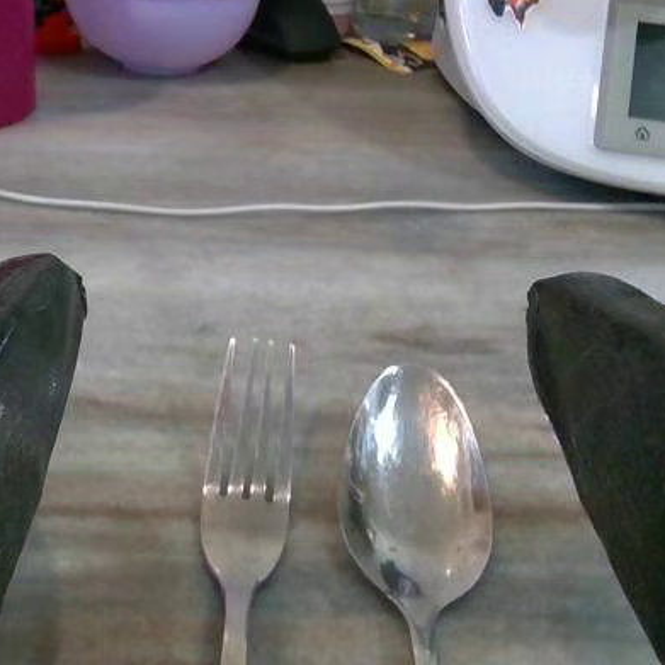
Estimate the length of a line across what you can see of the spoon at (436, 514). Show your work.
True size ≈ 3.8 cm
Edges: (339, 514), (492, 514)
Apparent size = 492 - 339 = 153 px
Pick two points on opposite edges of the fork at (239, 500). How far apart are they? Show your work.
True size ≈ 2.3 cm
Edges: (201, 499), (289, 503)
Apparent size = √((289 - 201)² + (503 - 499)²) = 88 px
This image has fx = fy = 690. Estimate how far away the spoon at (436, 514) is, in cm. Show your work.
Depth = focal length · true size / apparent size = 690 · 3.8 / 153 = 17.1 cm
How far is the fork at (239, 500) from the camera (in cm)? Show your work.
Depth = focal length · true size / apparent size = 690 · 2.3 / 88 = 18.0 cm
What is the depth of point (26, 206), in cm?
30.9
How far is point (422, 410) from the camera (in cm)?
18.1
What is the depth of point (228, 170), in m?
0.36
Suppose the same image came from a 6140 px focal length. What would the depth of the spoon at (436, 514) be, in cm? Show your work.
Depth = focal length · true size / apparent size = 6140 · 3.8 / 153 = 152.5 cm
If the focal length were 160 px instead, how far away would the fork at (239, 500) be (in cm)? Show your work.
Depth = focal length · true size / apparent size = 160 · 2.3 / 88 = 4.2 cm
